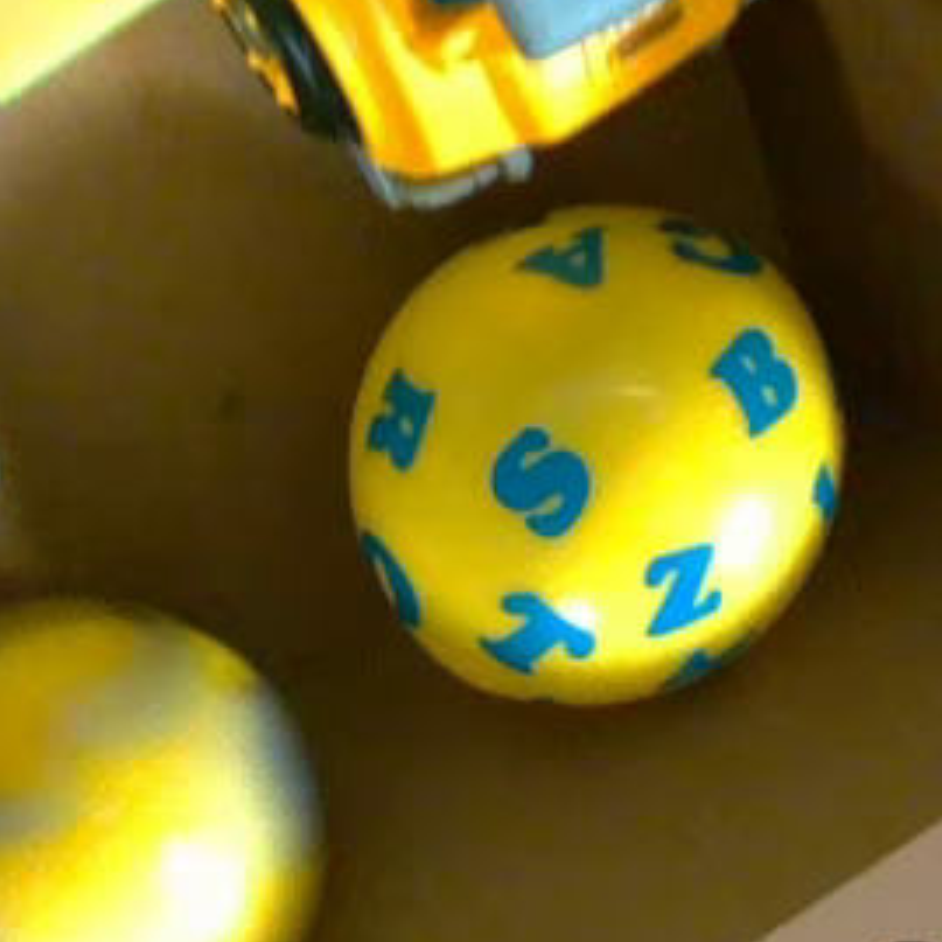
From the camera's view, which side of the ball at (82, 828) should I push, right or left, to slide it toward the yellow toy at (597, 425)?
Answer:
Left.
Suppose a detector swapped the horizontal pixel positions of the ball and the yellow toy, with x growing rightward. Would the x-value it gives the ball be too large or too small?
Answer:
Too large.
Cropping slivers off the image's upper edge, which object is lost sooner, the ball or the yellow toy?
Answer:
The yellow toy.
